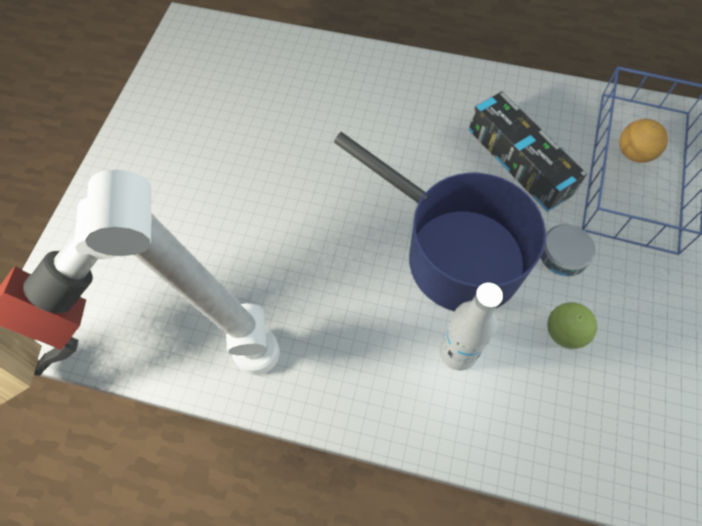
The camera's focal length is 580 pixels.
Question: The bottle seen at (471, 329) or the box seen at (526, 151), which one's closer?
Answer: The bottle

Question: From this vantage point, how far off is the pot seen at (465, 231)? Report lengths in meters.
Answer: About 1.01 meters

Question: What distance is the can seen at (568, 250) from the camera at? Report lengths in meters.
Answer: About 0.96 meters

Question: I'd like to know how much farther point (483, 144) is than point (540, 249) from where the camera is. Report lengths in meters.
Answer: About 0.21 meters

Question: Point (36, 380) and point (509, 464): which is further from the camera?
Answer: Point (36, 380)

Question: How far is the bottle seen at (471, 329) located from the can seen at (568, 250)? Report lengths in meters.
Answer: About 0.30 meters

